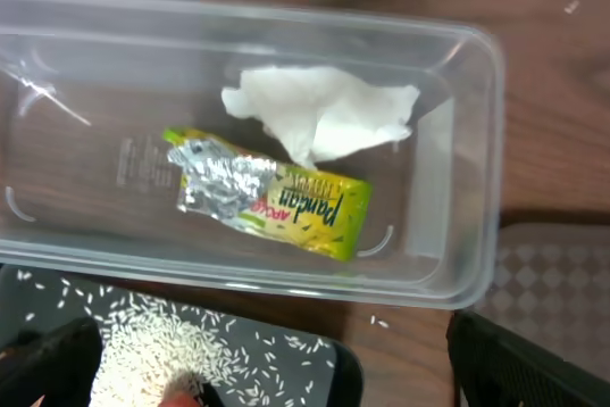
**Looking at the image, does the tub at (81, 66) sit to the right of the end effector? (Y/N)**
N

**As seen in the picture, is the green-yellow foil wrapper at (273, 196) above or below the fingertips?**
The green-yellow foil wrapper at (273, 196) appears above the fingertips in the picture.

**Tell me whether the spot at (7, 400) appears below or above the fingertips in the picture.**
The spot at (7, 400) appears below the fingertips in the picture.

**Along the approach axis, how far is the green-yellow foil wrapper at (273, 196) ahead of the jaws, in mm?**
153 millimetres in the pointing direction.

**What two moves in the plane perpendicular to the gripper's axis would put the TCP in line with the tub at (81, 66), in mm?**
You'd move 137 millimetres left and 45 millimetres up.

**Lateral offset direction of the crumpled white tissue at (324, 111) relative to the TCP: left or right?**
I'm going with right.

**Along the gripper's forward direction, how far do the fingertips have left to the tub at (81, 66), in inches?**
8.0 inches from the fingertips.

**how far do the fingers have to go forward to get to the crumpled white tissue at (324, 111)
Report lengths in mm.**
That'd be 144 millimetres.

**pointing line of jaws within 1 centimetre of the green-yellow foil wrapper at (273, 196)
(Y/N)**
N

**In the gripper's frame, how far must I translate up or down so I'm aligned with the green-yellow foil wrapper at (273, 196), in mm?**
It's 32 millimetres down in the gripper's frame.

